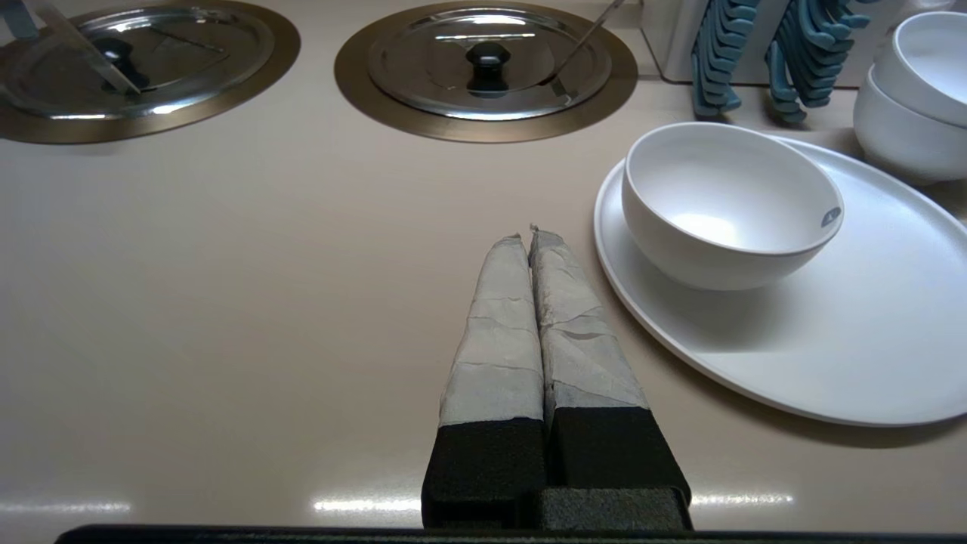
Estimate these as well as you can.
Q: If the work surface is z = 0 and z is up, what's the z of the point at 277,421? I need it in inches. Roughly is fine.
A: 0
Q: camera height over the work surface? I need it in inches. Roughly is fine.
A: 10
